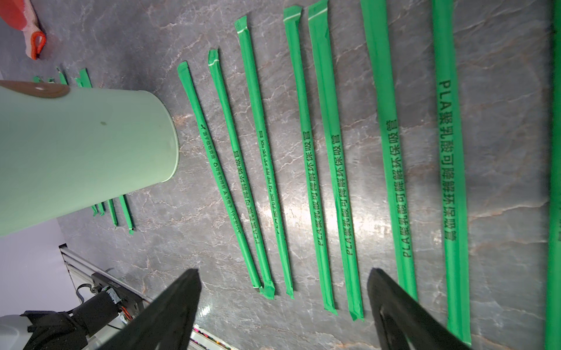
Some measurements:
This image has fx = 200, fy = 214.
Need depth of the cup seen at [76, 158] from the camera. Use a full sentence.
From the lens, the cup seen at [76, 158] is about 5.9 inches away.
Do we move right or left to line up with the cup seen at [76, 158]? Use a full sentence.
Relative to the end effector, the cup seen at [76, 158] falls on the left.
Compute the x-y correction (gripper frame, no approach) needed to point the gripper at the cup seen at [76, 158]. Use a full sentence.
The in-plane displacement from the gripper axis to the cup seen at [76, 158] amounts to 6.3 inches to the left and 1.1 inches up.
